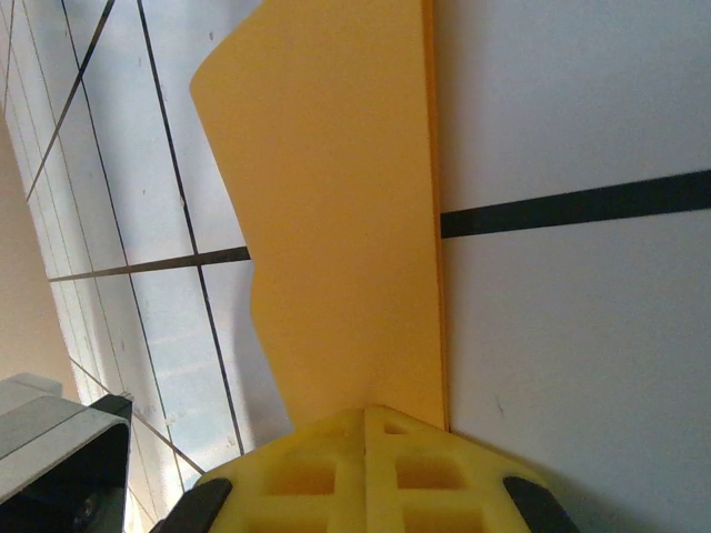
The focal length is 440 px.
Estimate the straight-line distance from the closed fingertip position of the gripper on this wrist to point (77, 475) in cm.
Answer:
7.0

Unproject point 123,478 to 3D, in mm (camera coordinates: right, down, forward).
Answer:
(-63, 56, 118)

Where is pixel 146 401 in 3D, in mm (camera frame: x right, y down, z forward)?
(-128, 80, 268)

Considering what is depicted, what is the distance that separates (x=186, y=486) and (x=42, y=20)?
27.8cm

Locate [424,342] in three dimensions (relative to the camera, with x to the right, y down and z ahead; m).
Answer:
(0.012, 0.012, 0.077)

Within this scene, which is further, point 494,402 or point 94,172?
point 94,172

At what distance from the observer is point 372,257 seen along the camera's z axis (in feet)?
0.267

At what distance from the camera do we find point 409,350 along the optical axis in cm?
8.0

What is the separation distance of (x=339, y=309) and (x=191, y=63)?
85mm

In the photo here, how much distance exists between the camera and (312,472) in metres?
0.072

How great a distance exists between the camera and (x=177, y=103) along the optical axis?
0.137 m

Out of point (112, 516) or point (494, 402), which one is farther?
point (112, 516)

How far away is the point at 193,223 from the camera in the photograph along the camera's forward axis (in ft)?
0.485

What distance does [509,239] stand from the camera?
6.2cm

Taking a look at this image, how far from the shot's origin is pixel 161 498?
0.978 ft

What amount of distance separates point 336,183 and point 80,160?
0.243 m

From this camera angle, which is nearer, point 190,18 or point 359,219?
point 359,219

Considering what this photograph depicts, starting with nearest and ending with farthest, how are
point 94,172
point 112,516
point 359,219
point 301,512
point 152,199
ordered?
point 301,512, point 359,219, point 112,516, point 152,199, point 94,172

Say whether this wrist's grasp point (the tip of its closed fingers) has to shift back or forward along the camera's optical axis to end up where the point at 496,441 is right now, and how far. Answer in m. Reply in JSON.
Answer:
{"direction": "back", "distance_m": 0.021}

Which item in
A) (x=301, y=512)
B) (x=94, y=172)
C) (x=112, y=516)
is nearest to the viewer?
(x=301, y=512)

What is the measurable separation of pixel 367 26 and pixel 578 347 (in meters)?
0.058

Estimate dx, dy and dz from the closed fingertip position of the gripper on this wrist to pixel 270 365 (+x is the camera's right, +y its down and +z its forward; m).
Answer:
(-0.025, -0.008, 0.028)

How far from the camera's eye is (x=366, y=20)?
2.73 inches

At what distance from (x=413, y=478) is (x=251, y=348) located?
7.6 cm

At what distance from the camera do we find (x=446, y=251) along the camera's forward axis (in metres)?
0.071

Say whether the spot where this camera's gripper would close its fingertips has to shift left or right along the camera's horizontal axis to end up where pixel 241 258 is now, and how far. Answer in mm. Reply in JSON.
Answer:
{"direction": "left", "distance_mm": 35}

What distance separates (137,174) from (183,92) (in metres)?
0.067
